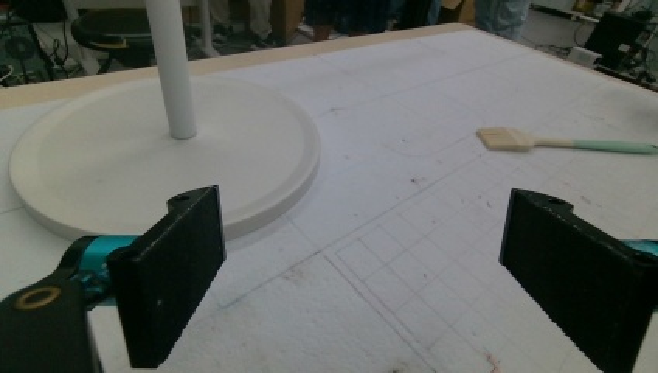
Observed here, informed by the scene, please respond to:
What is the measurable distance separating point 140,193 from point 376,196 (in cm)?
15.5

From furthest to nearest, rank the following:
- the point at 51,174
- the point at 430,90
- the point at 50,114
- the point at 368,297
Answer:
1. the point at 430,90
2. the point at 50,114
3. the point at 51,174
4. the point at 368,297

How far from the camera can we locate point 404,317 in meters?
0.176

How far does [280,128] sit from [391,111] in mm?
131

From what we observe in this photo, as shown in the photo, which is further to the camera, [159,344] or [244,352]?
[244,352]

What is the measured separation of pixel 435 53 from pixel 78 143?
18.88 inches

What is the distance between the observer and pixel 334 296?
0.592 feet

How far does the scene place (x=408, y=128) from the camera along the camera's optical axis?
33.0cm

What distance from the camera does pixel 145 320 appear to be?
6.3 centimetres

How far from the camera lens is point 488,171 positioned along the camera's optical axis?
289mm

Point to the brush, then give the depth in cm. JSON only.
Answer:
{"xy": [559, 142], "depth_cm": 34.1}

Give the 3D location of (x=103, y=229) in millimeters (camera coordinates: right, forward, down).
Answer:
(-122, 180, 23)

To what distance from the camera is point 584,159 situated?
1.077 feet

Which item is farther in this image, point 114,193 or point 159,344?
point 114,193

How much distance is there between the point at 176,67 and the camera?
0.218m

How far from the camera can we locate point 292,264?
192mm

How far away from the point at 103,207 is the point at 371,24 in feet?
5.712

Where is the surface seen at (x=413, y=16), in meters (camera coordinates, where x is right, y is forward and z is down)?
(0.335, 1.334, -0.677)
